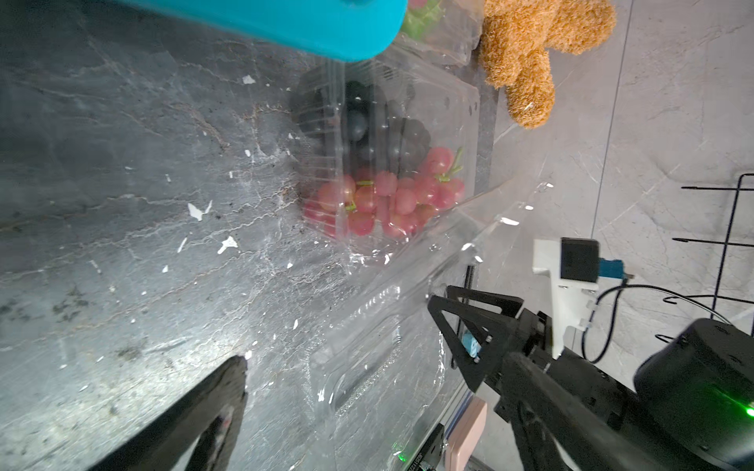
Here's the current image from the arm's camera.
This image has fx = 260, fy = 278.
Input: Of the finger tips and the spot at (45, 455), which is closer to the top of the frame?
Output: The finger tips are nearer the top of the frame than the spot at (45, 455).
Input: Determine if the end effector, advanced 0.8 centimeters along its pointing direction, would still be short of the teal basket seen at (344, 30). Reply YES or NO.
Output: YES
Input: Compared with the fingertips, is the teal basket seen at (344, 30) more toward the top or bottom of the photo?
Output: The teal basket seen at (344, 30) is nearer the top of the photo than the fingertips.
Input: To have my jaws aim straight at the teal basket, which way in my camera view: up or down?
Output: The gripper should go up.
